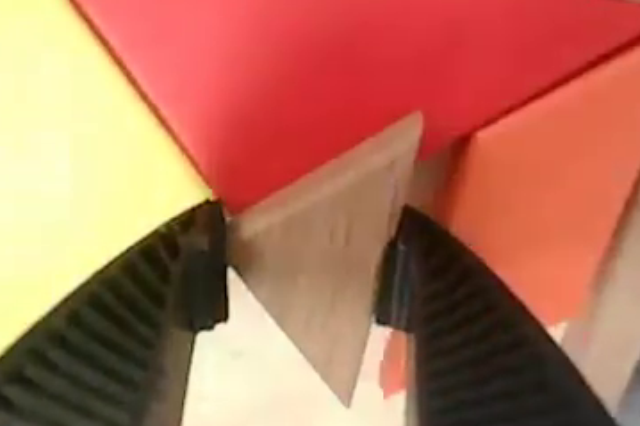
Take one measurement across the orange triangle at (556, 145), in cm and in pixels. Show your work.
Physical span ≈ 2.3 cm
Edges: (500, 121), (636, 180)
Apparent span = √((636 − 500)² + (180 − 121)²) = 148 px
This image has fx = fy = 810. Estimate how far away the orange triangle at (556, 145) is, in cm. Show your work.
Depth = focal length × physical span / apparent span = 810 × 2.3 / 148 = 12.6 cm
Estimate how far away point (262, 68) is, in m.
0.12
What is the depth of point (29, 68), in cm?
12.4
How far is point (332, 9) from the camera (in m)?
0.12
